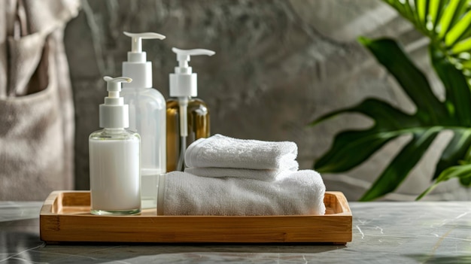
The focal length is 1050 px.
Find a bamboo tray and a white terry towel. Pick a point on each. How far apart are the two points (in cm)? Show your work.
Bamboo tray: at (189, 229), depth ≈ 120.1 cm
White terry towel: at (242, 195), depth ≈ 120.5 cm
Offset in the image plane ≈ 7.2 cm
Depth offset = 120.5 − 120.1 = 0.4 cm
Total distance = √(offset in the image plane² + depth offset²) = √(7.2² + 0.4²) = 7.2 cm
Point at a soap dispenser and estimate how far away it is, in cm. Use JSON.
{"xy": [146, 116], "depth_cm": 129.4}
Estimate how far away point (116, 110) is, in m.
1.215
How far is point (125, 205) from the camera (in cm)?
122.5
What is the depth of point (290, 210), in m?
1.205
